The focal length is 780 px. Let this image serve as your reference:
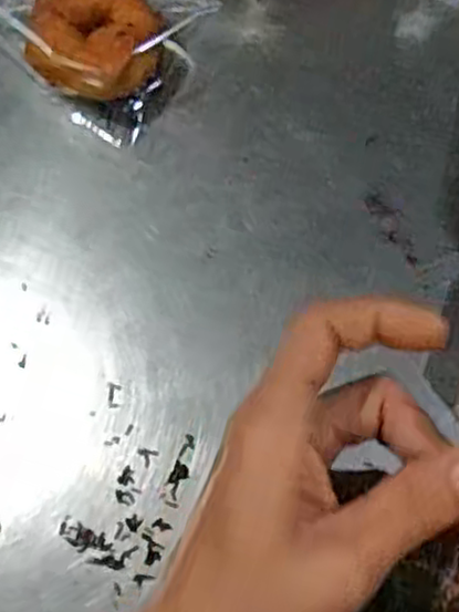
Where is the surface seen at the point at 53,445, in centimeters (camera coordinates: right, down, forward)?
(-10.6, 8.5, 48.6)

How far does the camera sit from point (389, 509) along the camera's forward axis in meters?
0.221

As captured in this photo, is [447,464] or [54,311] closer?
[447,464]

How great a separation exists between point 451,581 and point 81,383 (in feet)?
0.999

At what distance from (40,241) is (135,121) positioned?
10.3cm

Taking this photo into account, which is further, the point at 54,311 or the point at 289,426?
the point at 54,311

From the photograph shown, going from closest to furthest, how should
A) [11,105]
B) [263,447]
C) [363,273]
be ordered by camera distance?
[263,447] < [363,273] < [11,105]

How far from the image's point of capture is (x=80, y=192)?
1.759 feet

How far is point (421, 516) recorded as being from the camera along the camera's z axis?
0.221 m

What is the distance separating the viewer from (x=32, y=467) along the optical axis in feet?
1.586

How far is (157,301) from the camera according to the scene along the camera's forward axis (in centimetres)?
50.7

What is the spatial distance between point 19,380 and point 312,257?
201 millimetres

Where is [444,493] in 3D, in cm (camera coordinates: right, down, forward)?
(6.3, 5.5, 22.4)

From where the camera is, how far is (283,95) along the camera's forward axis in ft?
1.853

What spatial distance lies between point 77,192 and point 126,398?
0.478 ft

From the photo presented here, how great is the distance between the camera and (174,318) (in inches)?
19.83

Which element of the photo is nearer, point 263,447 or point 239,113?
point 263,447

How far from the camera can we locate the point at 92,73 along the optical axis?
0.535 m

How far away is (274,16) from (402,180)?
6.42 inches

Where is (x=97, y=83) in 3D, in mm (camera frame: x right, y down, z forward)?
(-87, -147, 536)

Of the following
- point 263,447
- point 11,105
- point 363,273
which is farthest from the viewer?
point 11,105

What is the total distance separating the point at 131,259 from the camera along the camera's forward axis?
1.700 feet

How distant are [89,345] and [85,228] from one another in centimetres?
8.1
